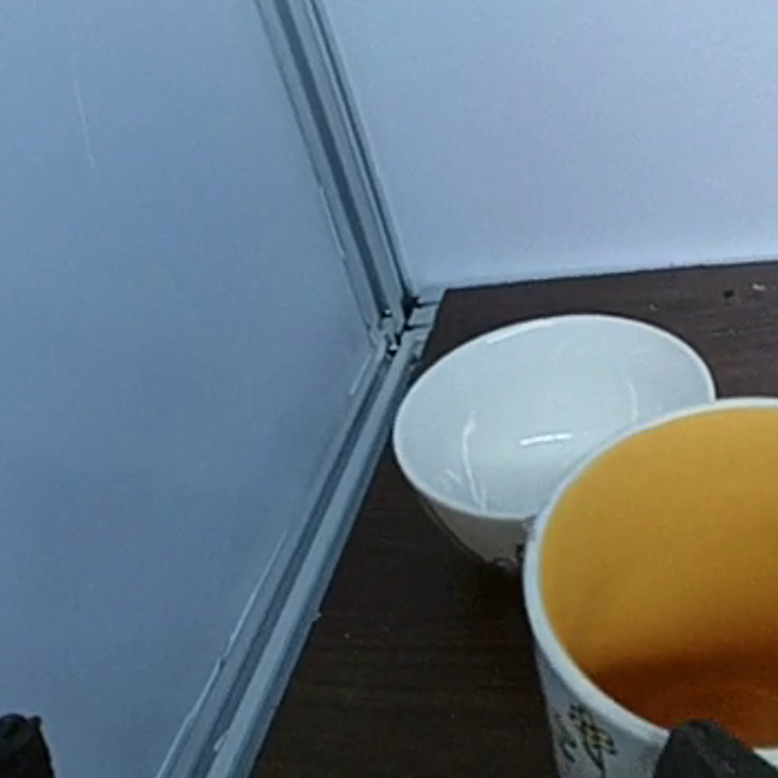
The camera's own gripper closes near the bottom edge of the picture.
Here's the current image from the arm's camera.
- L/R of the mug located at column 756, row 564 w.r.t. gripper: right
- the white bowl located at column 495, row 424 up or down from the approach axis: down
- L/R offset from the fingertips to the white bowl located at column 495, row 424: right: 2.2 inches
